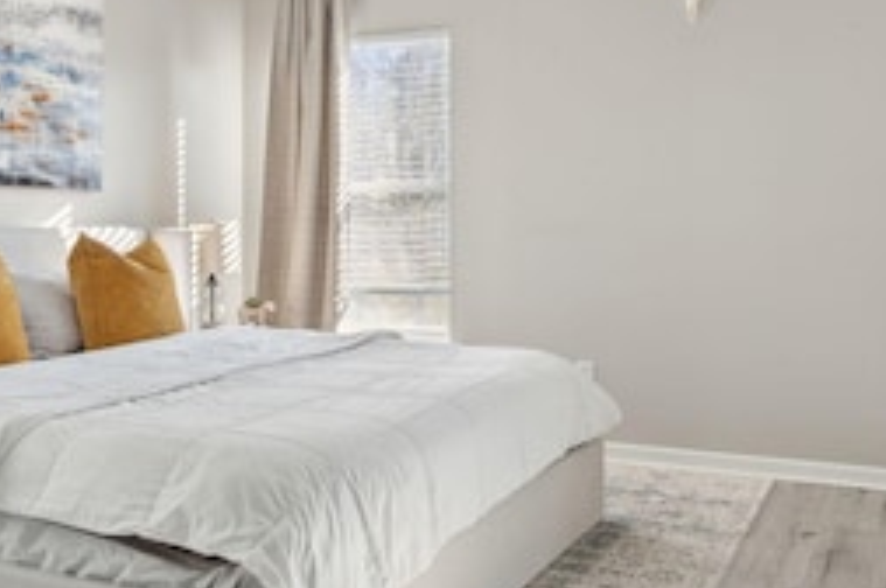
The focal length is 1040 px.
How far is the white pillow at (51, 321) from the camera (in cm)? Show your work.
Edges: (39, 273), (58, 357)
True size ≈ 33.6 cm
Size in the image = √((58 − 39)² + (357 − 273)²) = 86 px
Depth = focal length × true size / size in the image = 1040 × 33.6 / 86 = 406.3 cm
